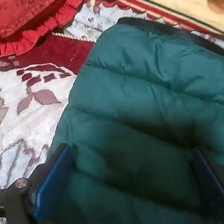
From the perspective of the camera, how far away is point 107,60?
5.44 inches

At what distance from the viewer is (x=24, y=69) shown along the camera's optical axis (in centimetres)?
34.0

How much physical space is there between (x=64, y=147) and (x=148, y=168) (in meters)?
0.051

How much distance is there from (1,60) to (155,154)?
38.0 centimetres

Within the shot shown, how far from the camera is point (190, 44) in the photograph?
126 millimetres

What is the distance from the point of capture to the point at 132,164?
10.3 centimetres

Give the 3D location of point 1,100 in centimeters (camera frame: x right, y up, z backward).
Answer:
(-19.6, 1.7, -28.0)

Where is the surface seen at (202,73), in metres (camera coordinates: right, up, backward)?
(0.065, 0.027, -0.117)

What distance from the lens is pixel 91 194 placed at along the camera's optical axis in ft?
0.322

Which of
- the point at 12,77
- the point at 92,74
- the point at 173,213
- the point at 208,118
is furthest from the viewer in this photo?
the point at 12,77

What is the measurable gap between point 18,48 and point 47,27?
3.17 inches

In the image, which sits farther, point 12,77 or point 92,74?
point 12,77

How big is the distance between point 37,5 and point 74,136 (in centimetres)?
34.0

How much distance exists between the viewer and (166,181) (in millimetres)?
95

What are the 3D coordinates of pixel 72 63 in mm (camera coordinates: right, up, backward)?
(-79, 95, -345)

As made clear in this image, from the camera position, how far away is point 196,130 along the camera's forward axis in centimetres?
10.8

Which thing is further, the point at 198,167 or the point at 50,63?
the point at 50,63

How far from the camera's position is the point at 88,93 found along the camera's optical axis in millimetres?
132

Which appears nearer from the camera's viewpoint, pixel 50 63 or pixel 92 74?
pixel 92 74

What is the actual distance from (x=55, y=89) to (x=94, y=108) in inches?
7.03

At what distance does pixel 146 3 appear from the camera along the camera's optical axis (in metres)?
0.325

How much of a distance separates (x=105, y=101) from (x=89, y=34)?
1.041 ft

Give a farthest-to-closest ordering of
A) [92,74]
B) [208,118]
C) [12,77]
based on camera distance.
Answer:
[12,77], [92,74], [208,118]
